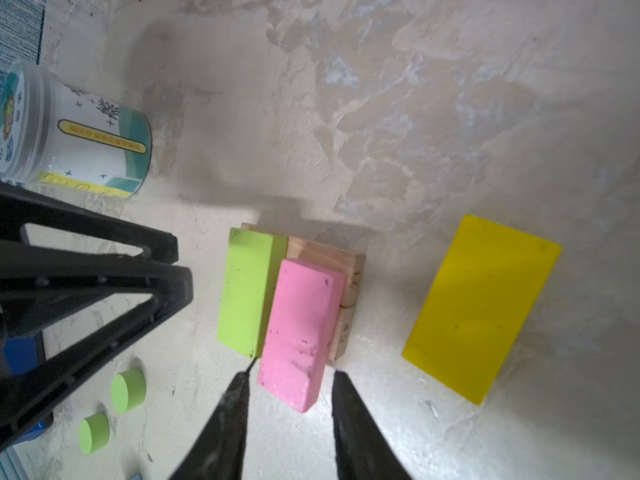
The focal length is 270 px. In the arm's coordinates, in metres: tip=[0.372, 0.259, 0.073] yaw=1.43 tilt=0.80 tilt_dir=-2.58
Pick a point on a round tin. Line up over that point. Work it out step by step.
Round tin: at (74, 136)
Going straight down, the gripper lands at: (333, 360)
Error right in the image: about -0.185 m
Error up in the image: about 0.131 m
Image right, in the arm's axes = (cos(yaw), sin(yaw)) = (cos(1.43), sin(1.43)) = (0.140, 0.990)
Image up, in the arm's axes = (-sin(yaw), cos(yaw)) = (-0.990, 0.140)
Move = error right * image right + error up * image up = -0.185 * (0.140, 0.990) + 0.131 * (-0.990, 0.140) = (-0.156, -0.165) m
Goal = tip + move = (0.372, 0.259) + (-0.156, -0.165) = (0.216, 0.094) m
Distance to move = sqrt((-0.156)^2 + (-0.165)^2) = 0.227 m
Already lined up (within 0.02 m)? 0.227 >= 0.02, so no
